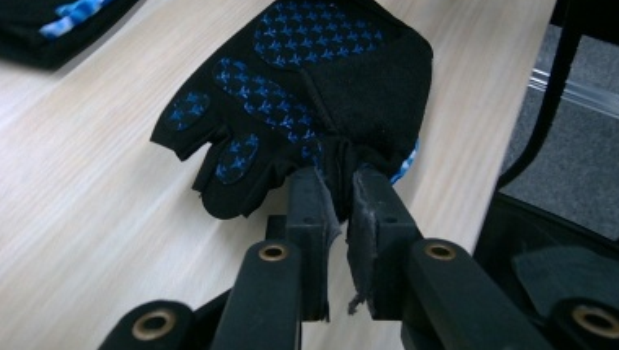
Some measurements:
distance from camera to the spot at (320, 126)? A rough figure will do.
About 11 centimeters
How much is the distance from the spot at (385, 0) to the spot at (70, 155)? A rough figure will do.
About 18 centimeters
What depth would a depth sensor at the camera report for the spot at (197, 201)? A rough figure will do.
About 14 centimeters
I'm wondering how far the spot at (324, 349) is from the spot at (197, 201). A rough figure will do.
About 7 centimeters
The spot at (70, 155) or the spot at (393, 233), which one's closer?
The spot at (393, 233)
Which is the more distant of the spot at (324, 349) and the spot at (385, 0)?
The spot at (385, 0)
How far is the spot at (320, 126) away from the spot at (393, 233)? A rough figure will do.
About 4 centimeters
Find the distance between the spot at (118, 258) and the camera. A rough figure will do.
About 12 centimeters
